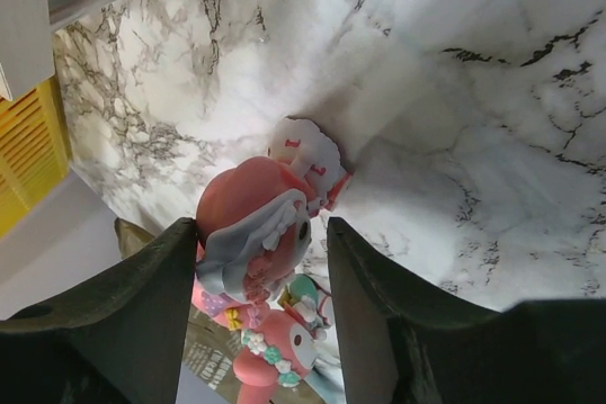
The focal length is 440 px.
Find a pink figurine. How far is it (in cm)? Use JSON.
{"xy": [258, 205], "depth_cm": 12.9}
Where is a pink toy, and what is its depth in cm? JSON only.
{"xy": [278, 355], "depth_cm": 22.8}
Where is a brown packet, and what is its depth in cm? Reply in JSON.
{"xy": [213, 346], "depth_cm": 48.1}
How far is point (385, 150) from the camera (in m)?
0.139
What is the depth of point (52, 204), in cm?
56.6
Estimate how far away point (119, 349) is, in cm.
7.6
